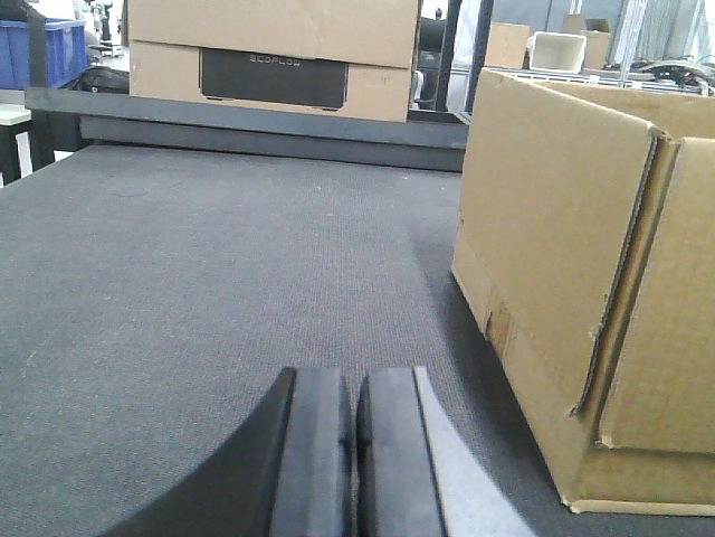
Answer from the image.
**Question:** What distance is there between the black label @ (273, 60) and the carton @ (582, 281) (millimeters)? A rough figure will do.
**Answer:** Roughly 731 mm

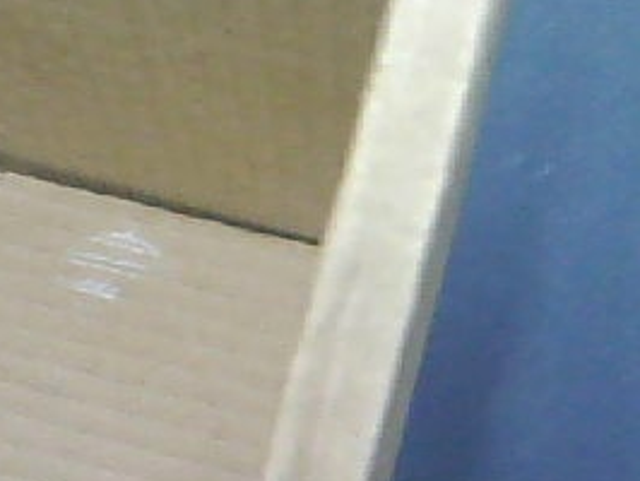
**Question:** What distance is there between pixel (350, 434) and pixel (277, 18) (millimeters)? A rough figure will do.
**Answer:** Roughly 168 mm

